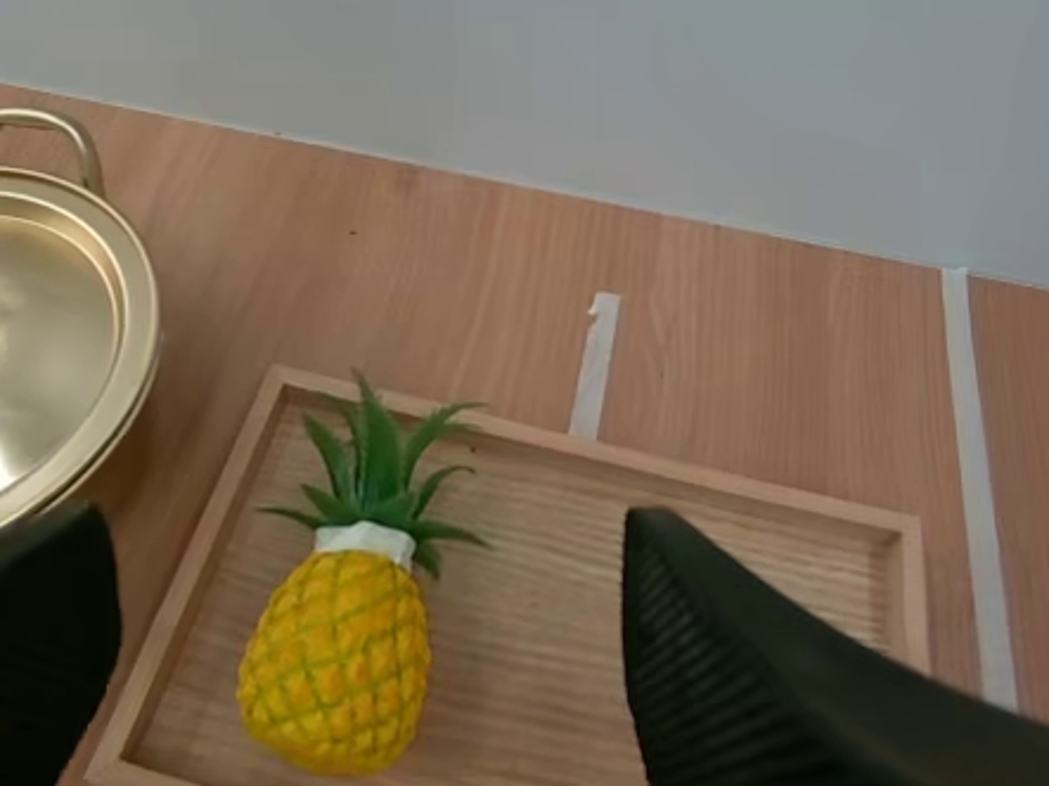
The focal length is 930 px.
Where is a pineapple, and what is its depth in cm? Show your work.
Pixel: (337, 654)
Endpoints: (288, 759), (405, 439)
Size in the image = √((405 - 288)² + (759 - 439)²) = 341 px
Actual size ≈ 10.7 cm
Depth = focal length · actual size / size in the image = 930 · 10.7 / 341 = 29.2 cm
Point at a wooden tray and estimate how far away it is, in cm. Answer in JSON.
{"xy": [522, 761], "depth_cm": 30.6}
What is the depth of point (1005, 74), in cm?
36.2
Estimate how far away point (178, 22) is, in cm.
44.4
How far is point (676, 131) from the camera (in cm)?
42.2
